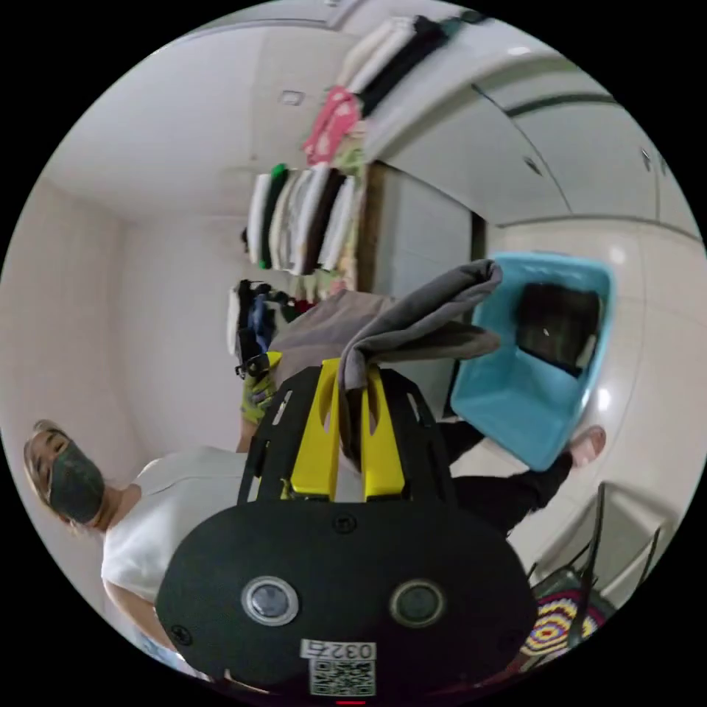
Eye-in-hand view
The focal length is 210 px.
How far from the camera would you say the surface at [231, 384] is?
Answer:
2.09m
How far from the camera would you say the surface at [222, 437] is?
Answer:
2.23m
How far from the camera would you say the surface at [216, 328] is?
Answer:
1.85m
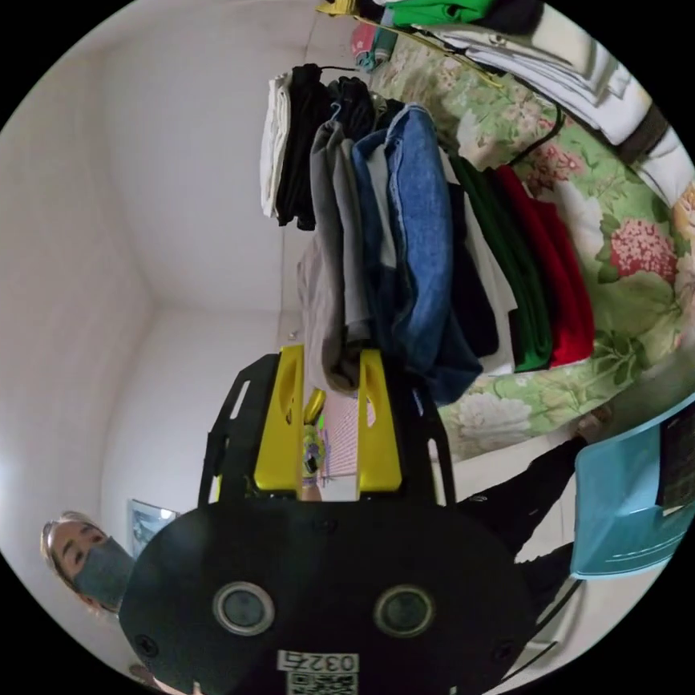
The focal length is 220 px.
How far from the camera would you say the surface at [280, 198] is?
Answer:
0.43m
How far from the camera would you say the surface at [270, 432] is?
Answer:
0.07m
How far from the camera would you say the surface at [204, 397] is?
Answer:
1.90m
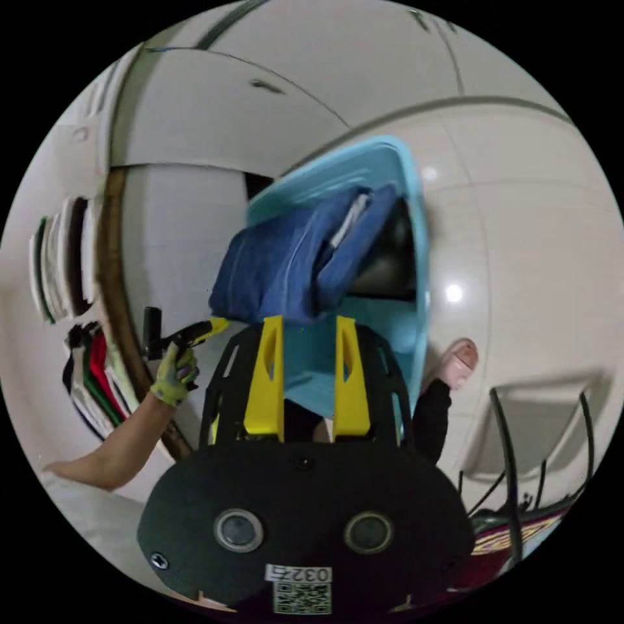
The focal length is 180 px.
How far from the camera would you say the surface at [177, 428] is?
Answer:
0.46m
